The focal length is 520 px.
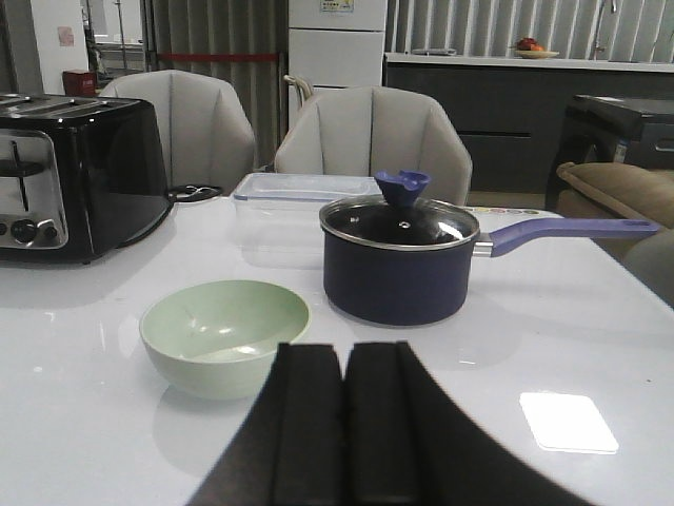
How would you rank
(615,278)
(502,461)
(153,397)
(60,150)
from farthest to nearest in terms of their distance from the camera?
(615,278) → (60,150) → (153,397) → (502,461)

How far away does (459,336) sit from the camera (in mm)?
516

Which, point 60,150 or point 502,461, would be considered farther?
point 60,150

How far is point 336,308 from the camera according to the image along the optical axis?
0.563 m

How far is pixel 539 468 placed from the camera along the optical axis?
357 mm

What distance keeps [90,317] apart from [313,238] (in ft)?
1.076

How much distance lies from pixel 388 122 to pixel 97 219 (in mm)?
906

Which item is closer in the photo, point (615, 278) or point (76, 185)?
point (76, 185)

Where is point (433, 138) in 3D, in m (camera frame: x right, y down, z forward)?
(0.254, -0.260, 1.324)

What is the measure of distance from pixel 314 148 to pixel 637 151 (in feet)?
3.637

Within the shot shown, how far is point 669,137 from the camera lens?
169.0 centimetres

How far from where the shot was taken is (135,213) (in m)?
0.721

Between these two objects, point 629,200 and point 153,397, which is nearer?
point 153,397

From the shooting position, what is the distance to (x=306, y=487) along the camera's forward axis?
0.240 ft

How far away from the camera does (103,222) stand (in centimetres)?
64.1

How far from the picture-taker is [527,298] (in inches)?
23.72

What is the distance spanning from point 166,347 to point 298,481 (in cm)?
39.8

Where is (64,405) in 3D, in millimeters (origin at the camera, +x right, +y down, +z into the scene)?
(-207, 126, 402)

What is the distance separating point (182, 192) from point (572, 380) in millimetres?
719

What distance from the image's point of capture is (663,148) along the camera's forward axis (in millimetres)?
1701

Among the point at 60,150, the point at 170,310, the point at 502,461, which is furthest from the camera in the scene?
the point at 60,150

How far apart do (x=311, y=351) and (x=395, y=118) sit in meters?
1.313

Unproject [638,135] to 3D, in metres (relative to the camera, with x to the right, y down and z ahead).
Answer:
(0.988, -0.341, 1.694)
